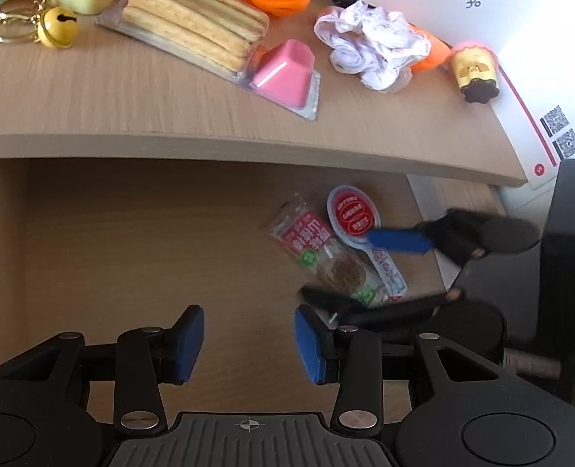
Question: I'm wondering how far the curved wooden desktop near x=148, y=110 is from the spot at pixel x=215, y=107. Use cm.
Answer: ~2.9 cm.

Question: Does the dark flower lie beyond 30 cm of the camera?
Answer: I can't tell, because I don't see any dark flower.

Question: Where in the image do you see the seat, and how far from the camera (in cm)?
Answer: I can't tell, because I don't see any seat.

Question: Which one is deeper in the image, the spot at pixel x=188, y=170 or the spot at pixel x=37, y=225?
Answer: The spot at pixel x=188, y=170.

